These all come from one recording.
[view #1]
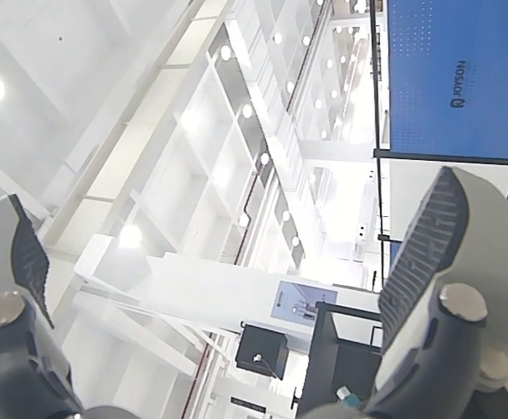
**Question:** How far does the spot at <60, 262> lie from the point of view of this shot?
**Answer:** Approx. 3.981 m.

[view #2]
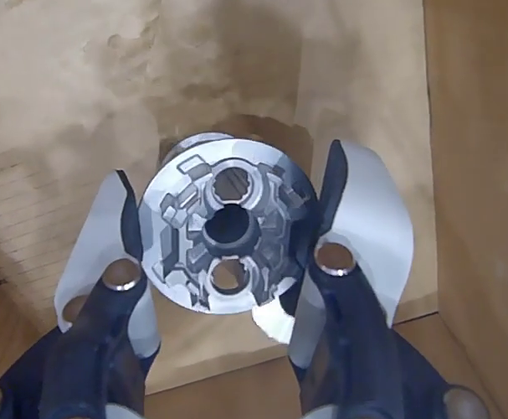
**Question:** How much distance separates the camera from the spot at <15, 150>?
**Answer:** Approx. 0.161 m.

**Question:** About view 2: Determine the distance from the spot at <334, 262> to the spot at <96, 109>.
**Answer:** Approx. 0.116 m.

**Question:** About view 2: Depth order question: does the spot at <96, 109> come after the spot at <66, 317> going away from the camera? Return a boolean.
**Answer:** True

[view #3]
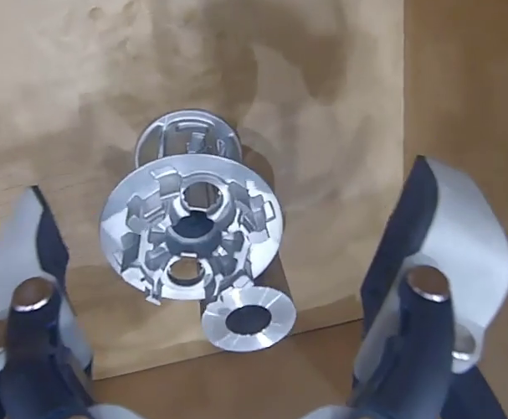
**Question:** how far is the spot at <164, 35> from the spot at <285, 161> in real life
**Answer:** Approx. 0.077 m.

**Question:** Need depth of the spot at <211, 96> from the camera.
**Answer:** Approx. 0.161 m.

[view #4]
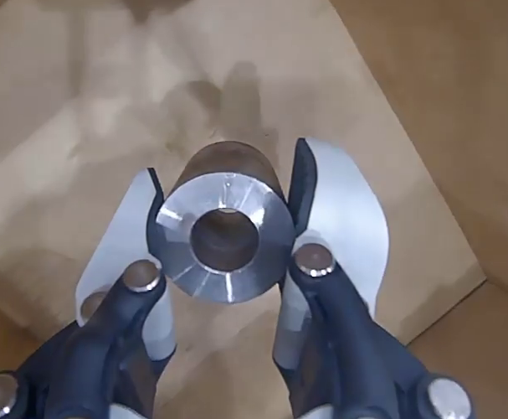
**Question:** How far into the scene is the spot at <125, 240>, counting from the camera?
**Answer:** Approx. 0.102 m.

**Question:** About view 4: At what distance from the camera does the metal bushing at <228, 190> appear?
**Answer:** Approx. 0.103 m.

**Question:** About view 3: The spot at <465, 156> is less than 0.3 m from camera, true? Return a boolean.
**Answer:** True

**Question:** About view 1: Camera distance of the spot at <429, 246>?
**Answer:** Approx. 0.091 m.

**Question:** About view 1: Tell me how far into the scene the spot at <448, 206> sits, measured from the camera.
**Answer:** Approx. 0.092 m.

